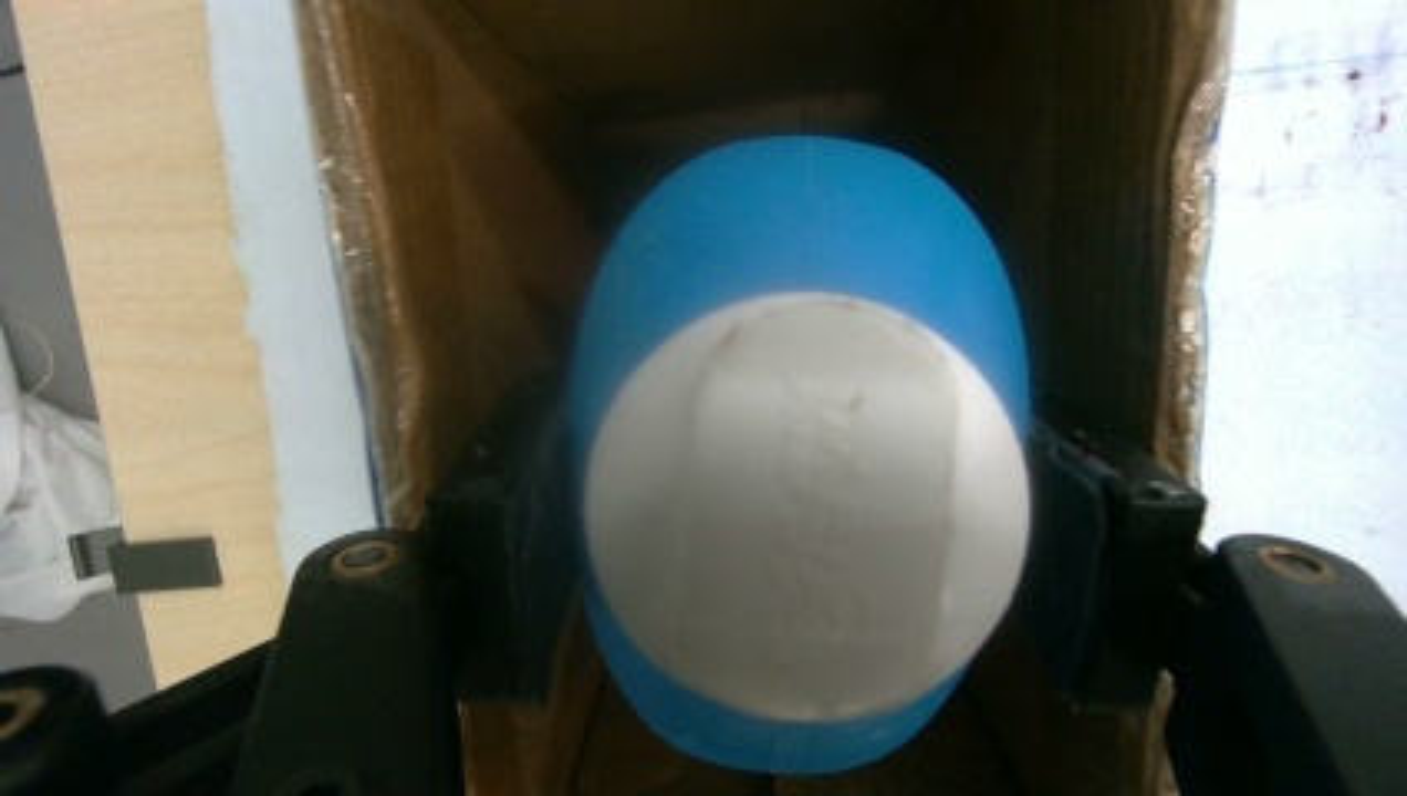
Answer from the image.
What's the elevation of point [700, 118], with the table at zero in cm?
2.0 centimetres
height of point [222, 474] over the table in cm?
0.0 centimetres
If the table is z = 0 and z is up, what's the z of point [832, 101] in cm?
1.7 centimetres
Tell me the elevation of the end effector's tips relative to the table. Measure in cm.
14.3 centimetres
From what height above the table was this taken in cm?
25.4 centimetres
